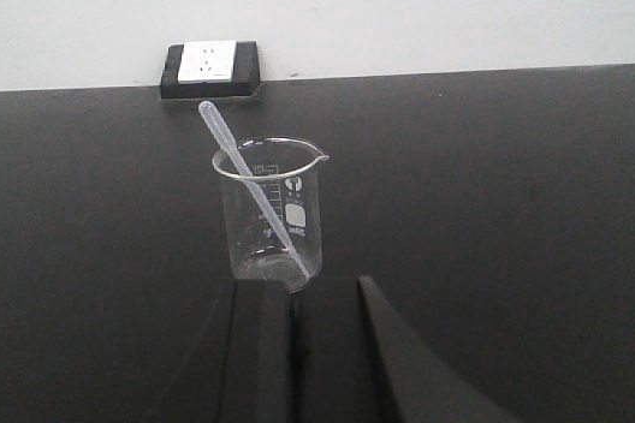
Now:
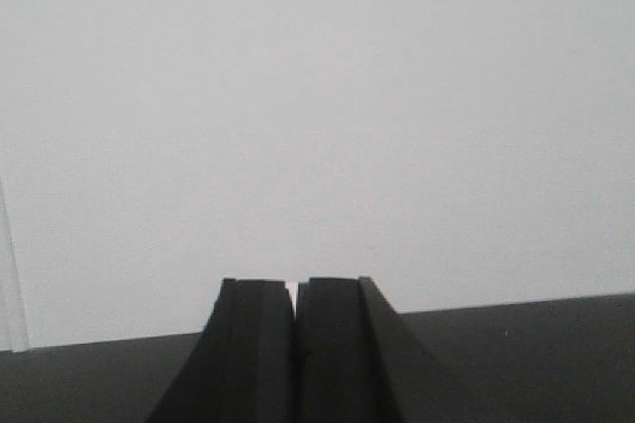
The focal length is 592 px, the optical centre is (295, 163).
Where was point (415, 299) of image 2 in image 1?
[354, 61]
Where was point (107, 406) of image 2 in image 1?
[36, 143]
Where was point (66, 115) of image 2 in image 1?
out of view
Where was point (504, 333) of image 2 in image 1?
[437, 95]
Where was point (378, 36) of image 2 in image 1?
out of view
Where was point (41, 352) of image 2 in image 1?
out of view
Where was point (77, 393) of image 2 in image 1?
[3, 132]
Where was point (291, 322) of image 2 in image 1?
on the gripper
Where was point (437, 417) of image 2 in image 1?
on the gripper
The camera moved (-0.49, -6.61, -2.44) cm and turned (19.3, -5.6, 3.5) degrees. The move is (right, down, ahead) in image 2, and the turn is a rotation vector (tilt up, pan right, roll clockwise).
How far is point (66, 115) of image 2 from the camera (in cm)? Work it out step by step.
Same point in image 1: out of view, so can't triangulate
Depth ≈ 105.5 cm
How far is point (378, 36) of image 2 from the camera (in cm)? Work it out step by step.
Same point in image 1: out of view, so can't triangulate
Depth ≈ 94.4 cm
